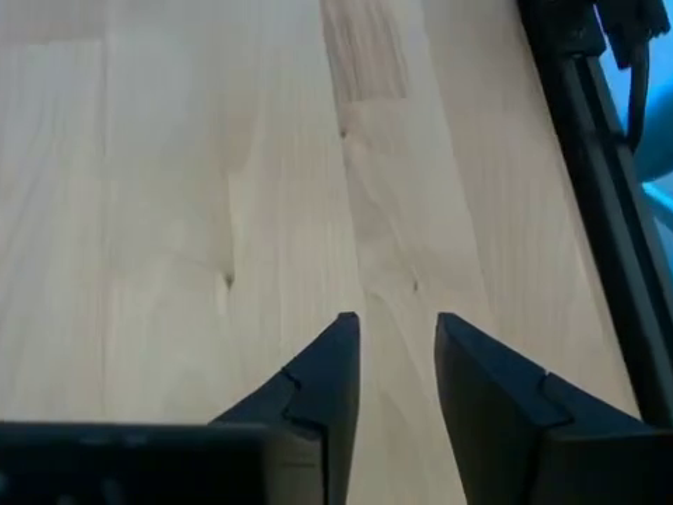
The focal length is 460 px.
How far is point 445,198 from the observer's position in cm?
18.6

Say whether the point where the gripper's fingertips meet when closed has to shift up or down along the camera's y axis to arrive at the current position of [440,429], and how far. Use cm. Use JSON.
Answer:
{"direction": "down", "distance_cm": 4.3}

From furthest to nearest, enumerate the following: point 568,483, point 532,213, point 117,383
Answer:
1. point 532,213
2. point 117,383
3. point 568,483

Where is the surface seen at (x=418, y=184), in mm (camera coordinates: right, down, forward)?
(34, -28, 187)

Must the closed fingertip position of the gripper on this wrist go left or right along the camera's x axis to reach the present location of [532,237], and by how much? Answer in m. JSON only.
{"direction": "right", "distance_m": 0.068}

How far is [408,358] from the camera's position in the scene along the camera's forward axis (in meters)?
0.166

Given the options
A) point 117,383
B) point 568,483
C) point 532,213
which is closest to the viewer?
point 568,483

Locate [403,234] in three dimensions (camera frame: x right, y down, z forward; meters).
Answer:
(0.026, -0.007, 0.180)

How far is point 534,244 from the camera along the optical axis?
7.21 inches

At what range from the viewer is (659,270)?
0.177 m

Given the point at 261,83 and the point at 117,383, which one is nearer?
the point at 117,383

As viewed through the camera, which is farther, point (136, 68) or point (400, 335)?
point (136, 68)

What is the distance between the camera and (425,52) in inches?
8.13

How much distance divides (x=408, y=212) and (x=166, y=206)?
0.095 metres

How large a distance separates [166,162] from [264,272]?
0.061m

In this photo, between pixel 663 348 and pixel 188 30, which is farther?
pixel 188 30

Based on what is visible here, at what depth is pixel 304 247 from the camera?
0.576ft

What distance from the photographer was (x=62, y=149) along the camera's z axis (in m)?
0.181

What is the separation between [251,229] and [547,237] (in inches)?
4.71

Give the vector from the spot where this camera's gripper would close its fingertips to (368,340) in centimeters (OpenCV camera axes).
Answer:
(0.0, 1.2, 5.7)

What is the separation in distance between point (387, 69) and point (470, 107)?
0.040m

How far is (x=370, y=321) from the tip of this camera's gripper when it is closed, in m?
0.060

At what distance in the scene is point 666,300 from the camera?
0.173m

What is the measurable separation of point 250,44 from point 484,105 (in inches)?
4.22

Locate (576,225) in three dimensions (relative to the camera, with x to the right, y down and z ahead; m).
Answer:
(0.101, -0.012, 0.188)

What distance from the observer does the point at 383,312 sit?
170mm

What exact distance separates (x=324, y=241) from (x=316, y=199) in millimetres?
18
